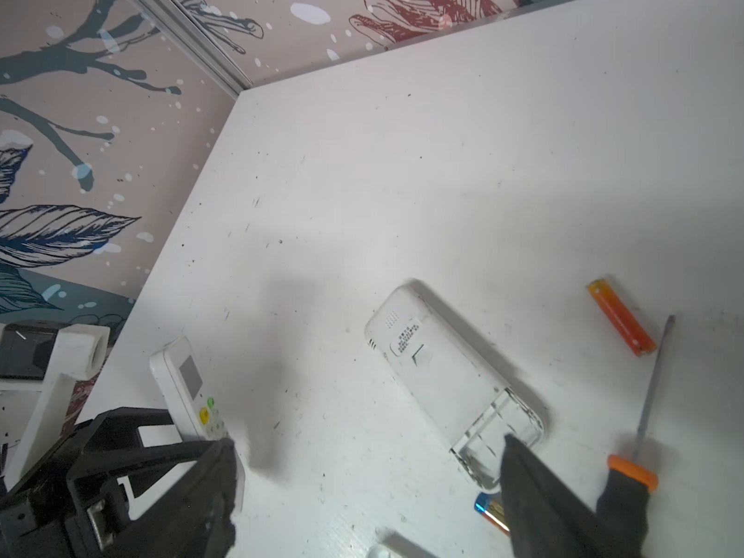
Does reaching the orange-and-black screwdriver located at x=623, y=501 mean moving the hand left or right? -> right
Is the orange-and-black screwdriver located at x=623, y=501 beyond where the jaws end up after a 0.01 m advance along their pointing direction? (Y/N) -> Y
